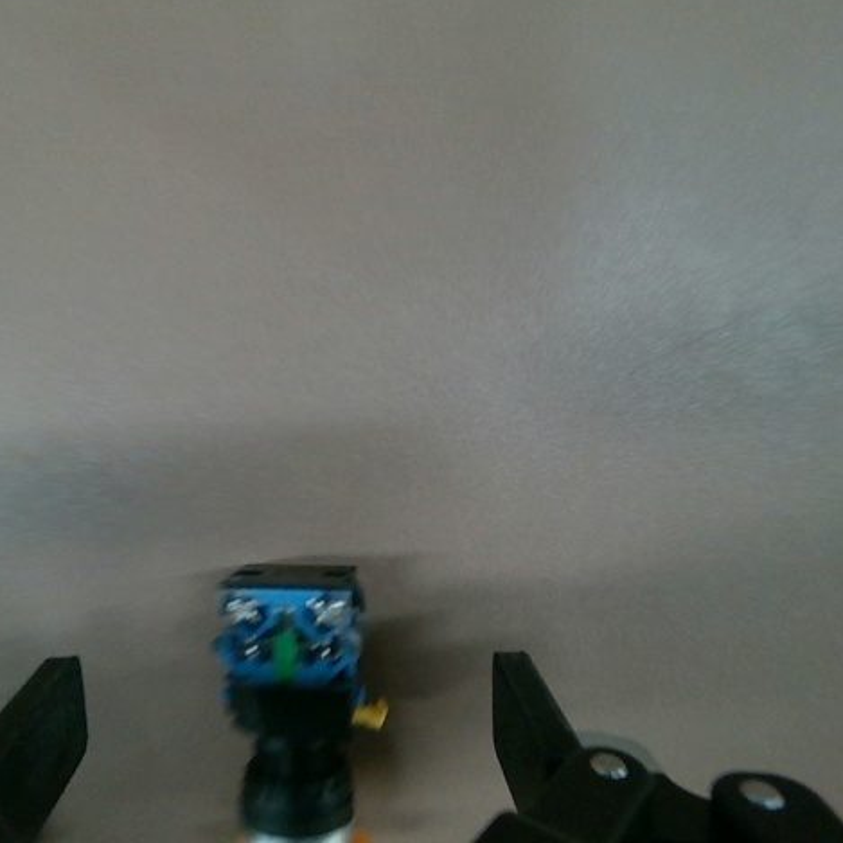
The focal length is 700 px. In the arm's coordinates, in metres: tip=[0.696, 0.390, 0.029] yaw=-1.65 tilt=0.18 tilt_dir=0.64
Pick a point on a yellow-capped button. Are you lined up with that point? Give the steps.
Yellow-capped button: at (292, 673)
Going straight down, the gripper lands at: (295, 655)
Gap right in the image ≈ -0.001 m
Gap up in the image ≈ -0.004 m
Image right, in the arm's axes = (cos(yaw), sin(yaw)) = (cos(-1.65), sin(-1.65)) = (-0.079, -0.997)
Image up, in the arm's axes = (-sin(yaw), cos(yaw)) = (0.997, -0.079)
Move = gap right · image right + gap up · image up = -0.001 · (-0.079, -0.997) + (-0.004) · (0.997, -0.079) = (-0.004, 0.001) m
Target = tip + move = (0.696, 0.390) + (-0.004, 0.001) = (0.692, 0.391) m
Distance to move = √((-0.004)² + 0.001²) = 0.004 m
Lined up (within 0.02 m)? 0.004 < 0.02, so yes
